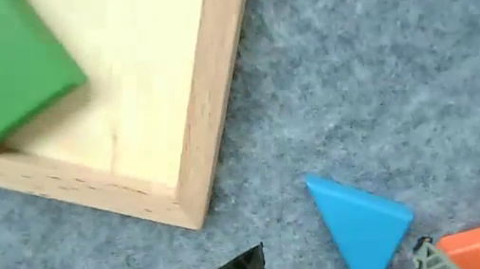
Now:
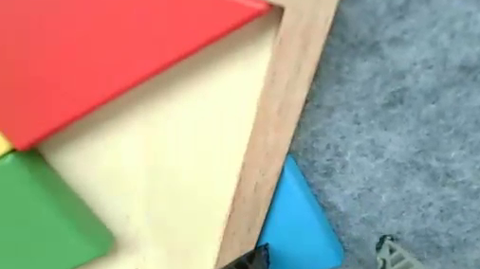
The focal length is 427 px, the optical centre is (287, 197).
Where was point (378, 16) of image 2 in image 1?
out of view
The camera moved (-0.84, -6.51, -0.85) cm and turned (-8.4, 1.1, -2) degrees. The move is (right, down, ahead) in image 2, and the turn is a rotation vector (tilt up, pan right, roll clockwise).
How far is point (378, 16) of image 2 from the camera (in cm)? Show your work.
In image 1: out of view, so can't triangulate
Depth ≈ 9.4 cm
